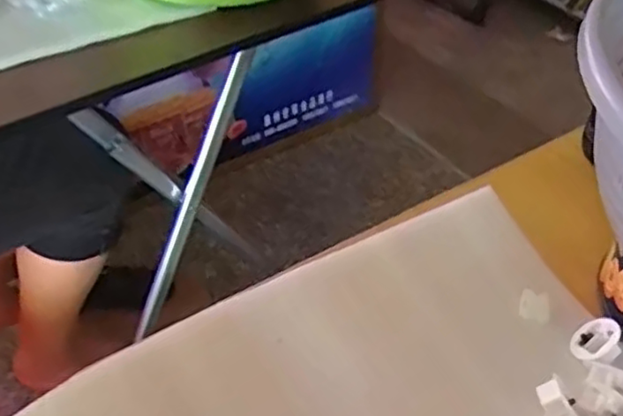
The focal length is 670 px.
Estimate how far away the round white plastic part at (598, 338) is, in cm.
43.2
